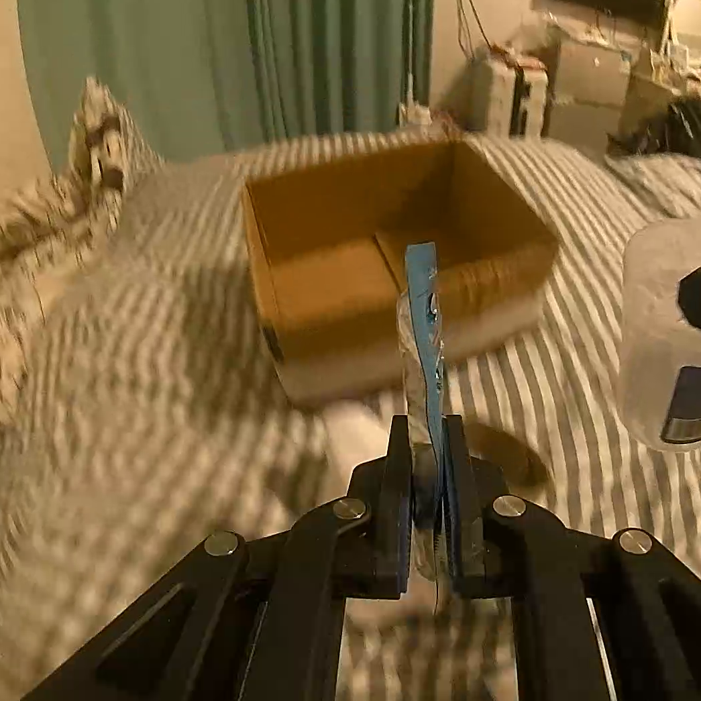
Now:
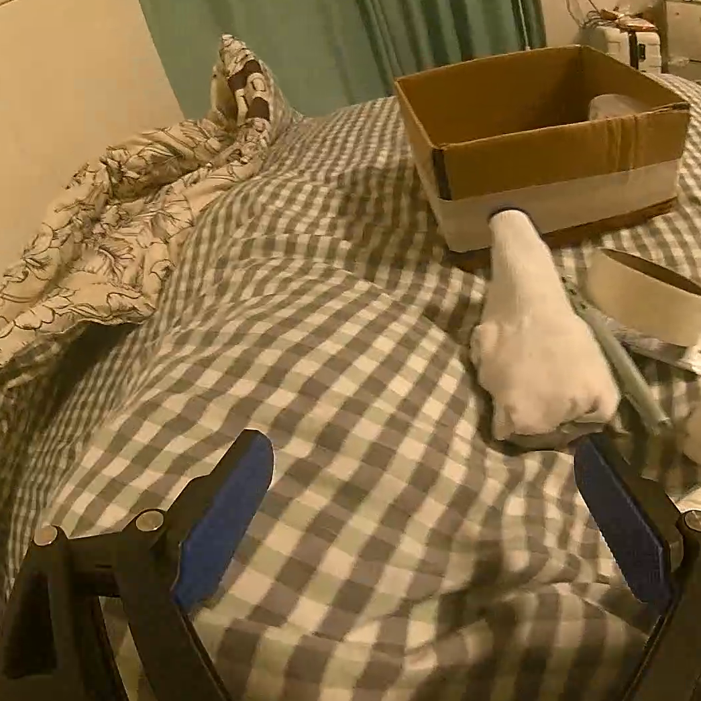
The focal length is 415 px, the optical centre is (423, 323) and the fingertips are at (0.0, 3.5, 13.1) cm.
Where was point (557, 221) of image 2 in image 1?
[401, 361]
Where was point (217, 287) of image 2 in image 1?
[68, 437]
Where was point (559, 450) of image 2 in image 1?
[392, 629]
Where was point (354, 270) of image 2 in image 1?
[196, 423]
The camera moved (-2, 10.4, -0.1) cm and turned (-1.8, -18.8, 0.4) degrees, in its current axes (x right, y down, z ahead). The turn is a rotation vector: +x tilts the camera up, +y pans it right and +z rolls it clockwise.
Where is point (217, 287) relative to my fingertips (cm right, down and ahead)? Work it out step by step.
Match in image 1: (68, 437)
Lens distortion: too large to triangulate
Estimated depth ≈ 27.1 cm
Right of the camera ≈ -14.8 cm
Down from the camera ≈ -2.6 cm
From the fingertips = (right, down, depth) − fingertips = (-14.8, -2.6, 27.1) − (0.0, 3.5, 13.1) = (-14.8, -6.1, 14.0) cm
Between the fingers? no
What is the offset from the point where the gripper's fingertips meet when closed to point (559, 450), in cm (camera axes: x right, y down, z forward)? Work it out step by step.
Match in image 1: (392, 629)
Lens distortion: too large to triangulate
Estimated depth ≈ 19.4 cm
Right of the camera ≈ 6.9 cm
Down from the camera ≈ 6.4 cm
From the fingertips = (right, down, depth) − fingertips = (6.9, 6.4, 19.4) − (0.0, 3.5, 13.1) = (6.9, 2.9, 6.3) cm
Between the fingers? no
